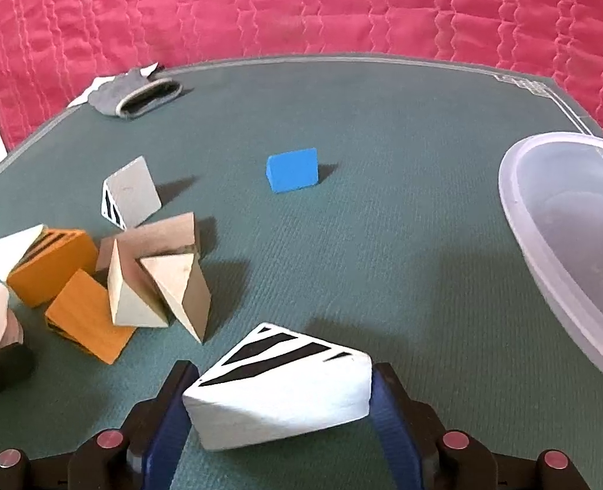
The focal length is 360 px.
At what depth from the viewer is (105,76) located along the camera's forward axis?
563mm

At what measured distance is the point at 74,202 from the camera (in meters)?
0.254

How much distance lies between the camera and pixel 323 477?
0.346ft

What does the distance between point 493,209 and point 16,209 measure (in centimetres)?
39.3

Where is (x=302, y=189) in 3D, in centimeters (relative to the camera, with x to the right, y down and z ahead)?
(0.1, -3.5, 22.8)

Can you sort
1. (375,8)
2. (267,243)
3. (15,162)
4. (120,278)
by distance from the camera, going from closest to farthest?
(120,278), (267,243), (15,162), (375,8)

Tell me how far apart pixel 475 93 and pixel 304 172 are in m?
0.266

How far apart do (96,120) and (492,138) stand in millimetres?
452

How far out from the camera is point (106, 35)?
0.509 metres

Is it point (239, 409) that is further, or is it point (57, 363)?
point (57, 363)

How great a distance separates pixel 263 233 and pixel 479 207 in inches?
5.18

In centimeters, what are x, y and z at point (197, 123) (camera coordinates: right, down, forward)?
(-10.0, -12.0, 33.1)

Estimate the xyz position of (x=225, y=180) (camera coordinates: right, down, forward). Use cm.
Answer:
(-5.2, -4.5, 24.6)

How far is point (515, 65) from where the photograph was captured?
1.428ft

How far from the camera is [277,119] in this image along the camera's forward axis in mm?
315

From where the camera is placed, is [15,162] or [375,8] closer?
[15,162]

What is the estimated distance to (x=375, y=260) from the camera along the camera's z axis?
17.8cm

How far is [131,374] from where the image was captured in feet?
0.459

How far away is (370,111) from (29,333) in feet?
1.042

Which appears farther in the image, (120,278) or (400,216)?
(400,216)

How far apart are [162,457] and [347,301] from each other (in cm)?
10.8

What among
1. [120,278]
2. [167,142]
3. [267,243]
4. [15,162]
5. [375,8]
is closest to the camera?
[120,278]

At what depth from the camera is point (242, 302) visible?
6.52 inches
